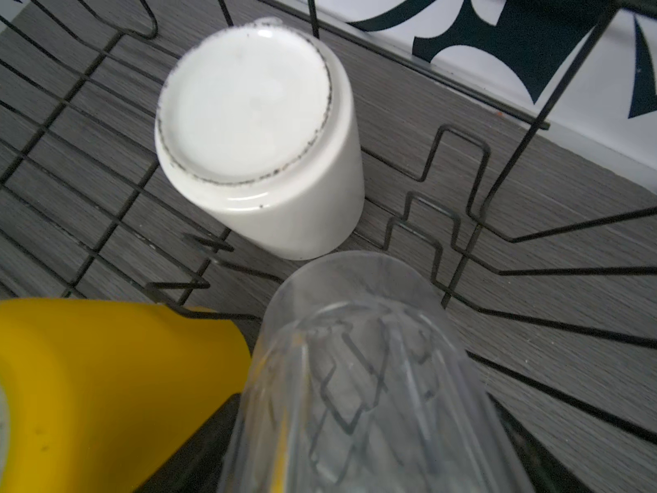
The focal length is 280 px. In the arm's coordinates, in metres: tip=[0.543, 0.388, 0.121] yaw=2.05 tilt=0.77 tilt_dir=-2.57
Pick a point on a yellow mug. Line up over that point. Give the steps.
Yellow mug: pixel (90, 384)
Going straight down, the gripper lands at: (377, 375)
Error right in the picture ≈ -0.077 m
Error up in the picture ≈ 0.008 m (measured in the arm's xy plane; from this camera angle, the point appears below the landing spot)
Picture right, in the arm's axes = (cos(yaw), sin(yaw)) = (cos(2.05), sin(2.05)) = (-0.461, 0.887)
Picture up, in the arm's axes = (-sin(yaw), cos(yaw)) = (-0.887, -0.461)
Move = error right * picture right + error up * picture up = -0.077 * (-0.461, 0.887) + 0.008 * (-0.887, -0.461) = (0.028, -0.072) m
New position = tip + move = (0.543, 0.388) + (0.028, -0.072) = (0.571, 0.316) m
Length of the move = sqrt(0.028^2 + (-0.072)^2) = 0.077 m
Lined up before the move (within 0.02 m)? 0.077 >= 0.02, so no
